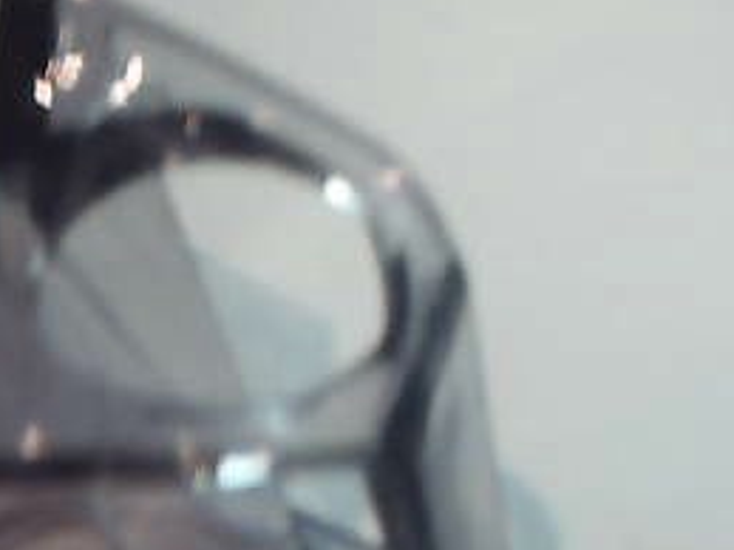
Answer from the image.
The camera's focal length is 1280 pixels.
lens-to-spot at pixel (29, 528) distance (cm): 19.3
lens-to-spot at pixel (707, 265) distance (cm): 19.2
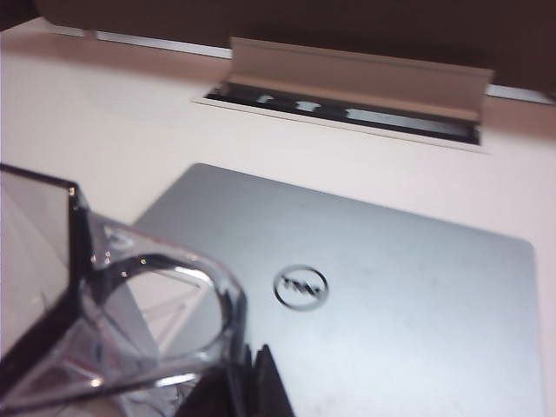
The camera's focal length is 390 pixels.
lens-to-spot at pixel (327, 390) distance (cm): 23.6
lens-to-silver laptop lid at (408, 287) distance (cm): 29.1
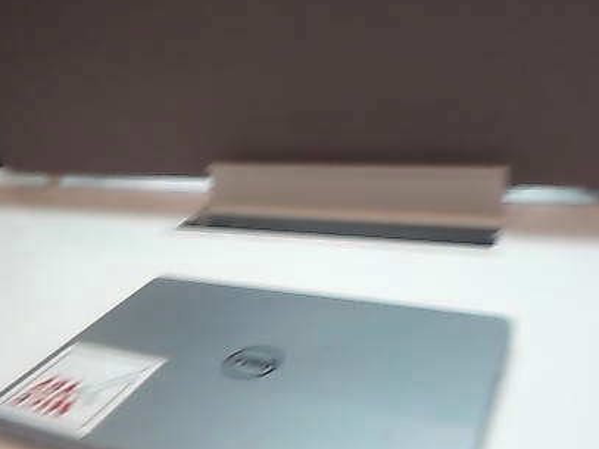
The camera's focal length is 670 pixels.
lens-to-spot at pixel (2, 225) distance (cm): 88.8
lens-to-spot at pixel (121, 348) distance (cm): 50.9
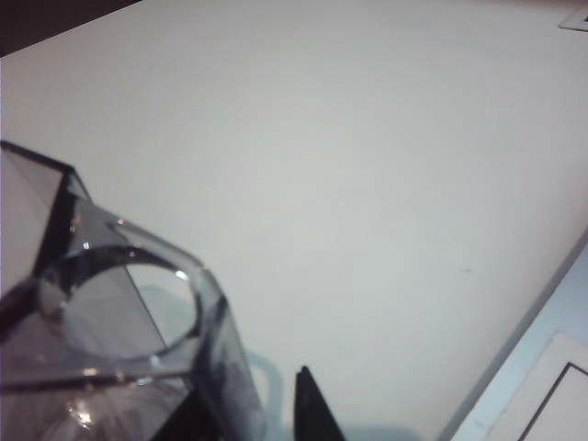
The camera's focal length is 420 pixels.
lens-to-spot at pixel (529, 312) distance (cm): 16.4
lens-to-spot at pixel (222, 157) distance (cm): 27.6
